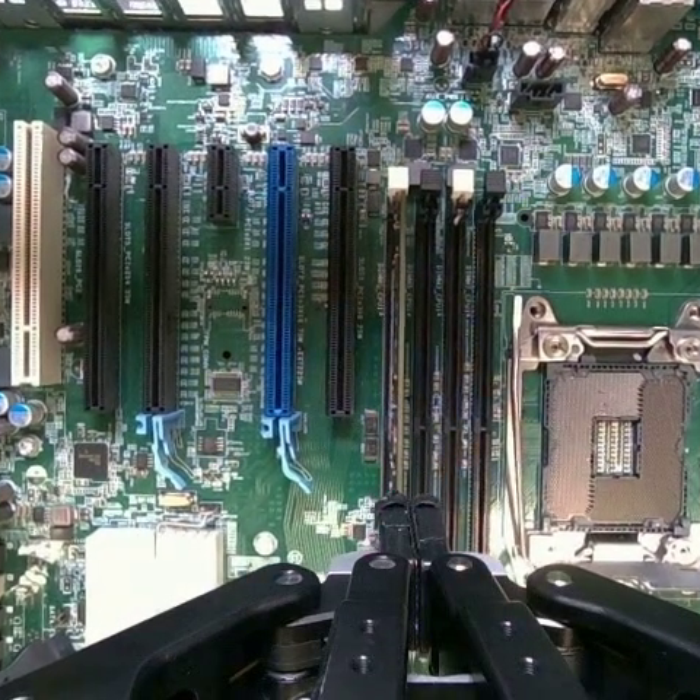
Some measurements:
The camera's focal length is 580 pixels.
**The empty processor socket width? (Unit: cm) Tell me briefly.**
The empty processor socket: about 4.7 centimetres.

**How far from the camera would you say the empty processor socket is? (Unit: cm) Tell me briefly.**
Maybe 19.8 centimetres.

**How far off is the ram from whoever took this picture? (Unit: cm) Tell me briefly.**
19.6 centimetres or so.

